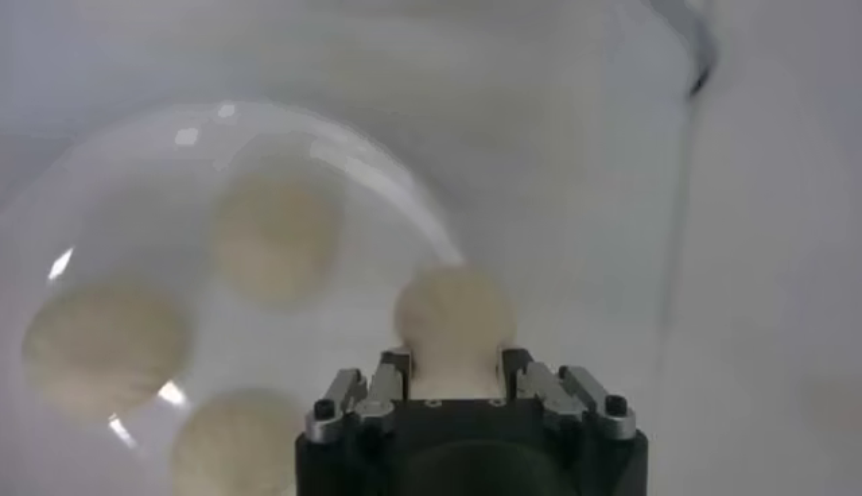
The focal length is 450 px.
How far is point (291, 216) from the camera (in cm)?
30.8
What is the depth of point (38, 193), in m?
0.26
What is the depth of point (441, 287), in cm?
23.5
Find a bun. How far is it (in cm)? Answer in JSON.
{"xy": [454, 318], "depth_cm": 23.1}
